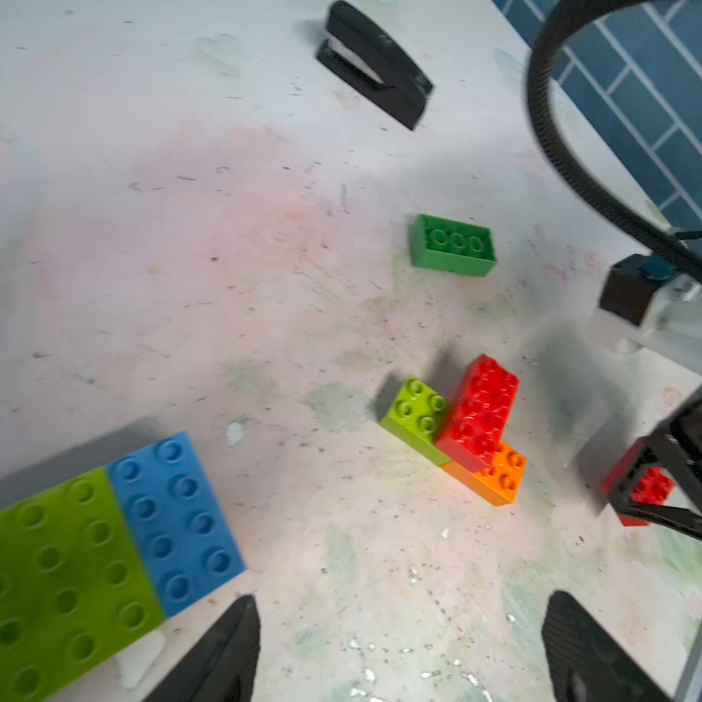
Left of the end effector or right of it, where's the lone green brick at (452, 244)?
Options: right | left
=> right
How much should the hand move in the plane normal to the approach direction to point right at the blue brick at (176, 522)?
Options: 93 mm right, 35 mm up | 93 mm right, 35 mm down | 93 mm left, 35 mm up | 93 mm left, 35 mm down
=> 93 mm left, 35 mm down
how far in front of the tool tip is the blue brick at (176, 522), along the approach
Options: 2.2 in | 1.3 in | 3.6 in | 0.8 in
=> 2.2 in
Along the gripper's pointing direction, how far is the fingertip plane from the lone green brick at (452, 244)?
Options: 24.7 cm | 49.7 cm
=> 24.7 cm
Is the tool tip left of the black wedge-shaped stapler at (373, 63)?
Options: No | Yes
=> No
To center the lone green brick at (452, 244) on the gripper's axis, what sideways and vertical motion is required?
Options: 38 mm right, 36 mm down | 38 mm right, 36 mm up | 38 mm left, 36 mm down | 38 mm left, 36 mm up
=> 38 mm right, 36 mm up
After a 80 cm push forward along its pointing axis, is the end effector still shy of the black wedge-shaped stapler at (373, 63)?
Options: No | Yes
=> No
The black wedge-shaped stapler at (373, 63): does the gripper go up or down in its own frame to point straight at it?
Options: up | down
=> up
